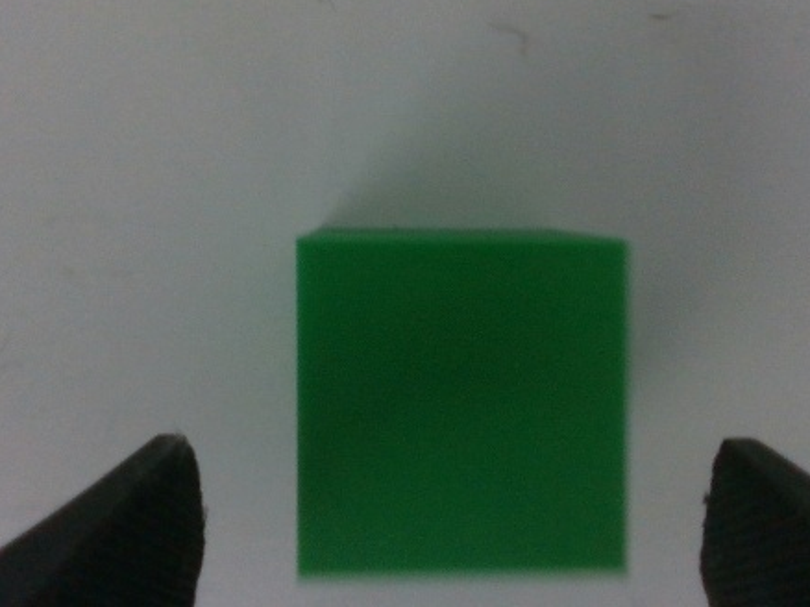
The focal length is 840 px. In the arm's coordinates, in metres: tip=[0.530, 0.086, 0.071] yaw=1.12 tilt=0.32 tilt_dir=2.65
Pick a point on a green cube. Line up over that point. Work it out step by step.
Green cube: at (463, 400)
Spot straight below the gripper: (450, 463)
Gap right in the picture ≈ 0.002 m
Gap up in the picture ≈ 0.010 m
Picture right, in the arm's axes = (cos(yaw), sin(yaw)) = (cos(1.12), sin(1.12)) = (0.436, 0.900)
Picture up, in the arm's axes = (-sin(yaw), cos(yaw)) = (-0.900, 0.436)
Move = gap right × picture right + gap up × picture up = 0.002 × (0.436, 0.900) + 0.010 × (-0.900, 0.436) = (-0.008, 0.006) m
Goal = tip + move = (0.530, 0.086) + (-0.008, 0.006) = (0.522, 0.092) m
Distance to move = √((-0.008)² + 0.006²) = 0.010 m
Lined up already (within 0.02 m)? 0.010 < 0.02, so yes
